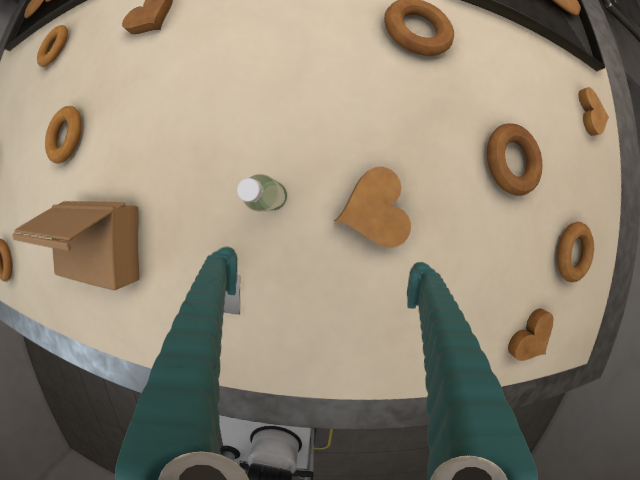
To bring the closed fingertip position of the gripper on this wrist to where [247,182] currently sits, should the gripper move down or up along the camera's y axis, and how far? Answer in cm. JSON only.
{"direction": "up", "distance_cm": 10.7}

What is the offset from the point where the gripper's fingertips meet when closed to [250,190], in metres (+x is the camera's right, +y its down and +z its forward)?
(-0.084, -0.097, 0.006)

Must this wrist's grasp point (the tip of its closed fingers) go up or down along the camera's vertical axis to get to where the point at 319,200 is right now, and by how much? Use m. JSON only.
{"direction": "up", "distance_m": 0.109}

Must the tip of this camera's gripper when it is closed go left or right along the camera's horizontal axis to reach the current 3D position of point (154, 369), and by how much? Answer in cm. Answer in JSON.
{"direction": "left", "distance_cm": 5.8}

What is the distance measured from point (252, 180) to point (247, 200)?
0.02 m

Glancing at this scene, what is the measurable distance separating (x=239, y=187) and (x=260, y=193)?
0.03 metres

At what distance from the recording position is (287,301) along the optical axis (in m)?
0.50

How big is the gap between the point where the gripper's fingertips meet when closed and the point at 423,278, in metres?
0.11

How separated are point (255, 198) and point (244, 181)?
24 millimetres

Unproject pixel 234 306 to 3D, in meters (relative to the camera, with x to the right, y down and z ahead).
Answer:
(-0.165, 0.128, 0.498)

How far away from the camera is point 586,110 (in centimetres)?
43.3

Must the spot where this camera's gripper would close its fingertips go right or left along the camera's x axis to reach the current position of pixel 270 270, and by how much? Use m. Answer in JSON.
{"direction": "left", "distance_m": 0.094}

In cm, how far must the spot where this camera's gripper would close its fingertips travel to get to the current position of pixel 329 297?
20.9

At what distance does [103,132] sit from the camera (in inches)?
18.04

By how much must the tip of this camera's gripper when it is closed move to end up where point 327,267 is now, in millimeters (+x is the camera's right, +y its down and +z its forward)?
(10, 10, 190)

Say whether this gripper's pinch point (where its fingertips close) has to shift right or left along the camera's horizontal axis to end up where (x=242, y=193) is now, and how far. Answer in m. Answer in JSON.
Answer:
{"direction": "left", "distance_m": 0.094}

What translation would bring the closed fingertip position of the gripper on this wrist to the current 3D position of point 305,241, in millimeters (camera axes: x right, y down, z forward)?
(-30, -37, 185)

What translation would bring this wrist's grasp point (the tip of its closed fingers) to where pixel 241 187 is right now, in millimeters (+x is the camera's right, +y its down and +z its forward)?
(-95, -101, 5)

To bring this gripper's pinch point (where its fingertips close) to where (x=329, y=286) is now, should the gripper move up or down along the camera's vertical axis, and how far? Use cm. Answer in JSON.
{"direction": "down", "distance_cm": 4.6}

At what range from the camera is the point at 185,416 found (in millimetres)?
54
